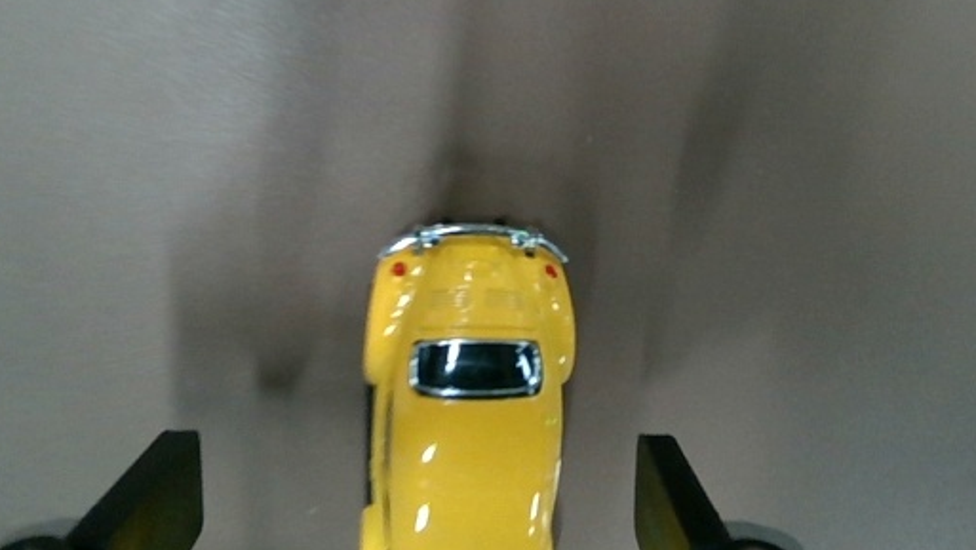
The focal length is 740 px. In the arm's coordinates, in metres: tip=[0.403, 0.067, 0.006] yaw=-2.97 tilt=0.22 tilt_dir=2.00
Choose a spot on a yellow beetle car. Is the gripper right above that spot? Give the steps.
Yellow beetle car: pixel (465, 446)
Where the gripper would land: (421, 448)
Gap right in the picture ≈ 0.008 m
Gap up in the picture ≈ 0.023 m
Picture right, in the arm's axes = (cos(yaw), sin(yaw)) = (cos(-2.97), sin(-2.97)) = (-0.985, -0.171)
Picture up, in the arm's axes = (-sin(yaw), cos(yaw)) = (0.171, -0.985)
Move = gap right × picture right + gap up × picture up = 0.008 × (-0.985, -0.171) + 0.023 × (0.171, -0.985) = (-0.004, -0.024) m
Goal = tip + move = (0.403, 0.067) + (-0.004, -0.024) = (0.399, 0.043) m
Length of the move = √((-0.004)² + (-0.024)²) = 0.024 m
Lined up (within 0.02 m)? 0.024 ≥ 0.02, so no
